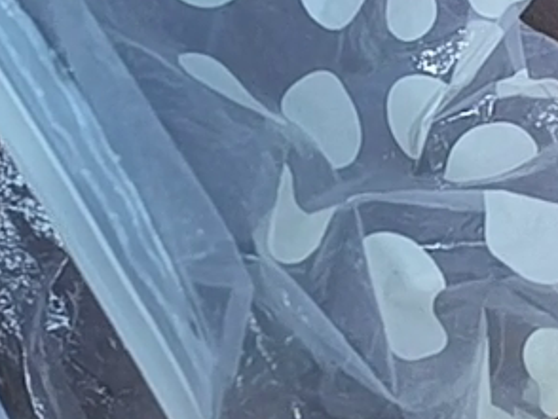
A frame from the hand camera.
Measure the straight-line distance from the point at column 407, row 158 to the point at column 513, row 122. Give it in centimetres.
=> Approximately 6.1 centimetres.
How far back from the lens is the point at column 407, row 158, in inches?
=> It's about 10.8 inches away.
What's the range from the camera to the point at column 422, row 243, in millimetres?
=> I'd estimate 266 millimetres.
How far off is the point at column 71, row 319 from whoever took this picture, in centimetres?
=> I'd estimate 23.0 centimetres.
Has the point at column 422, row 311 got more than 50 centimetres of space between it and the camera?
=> no
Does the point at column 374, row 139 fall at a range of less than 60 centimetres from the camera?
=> yes
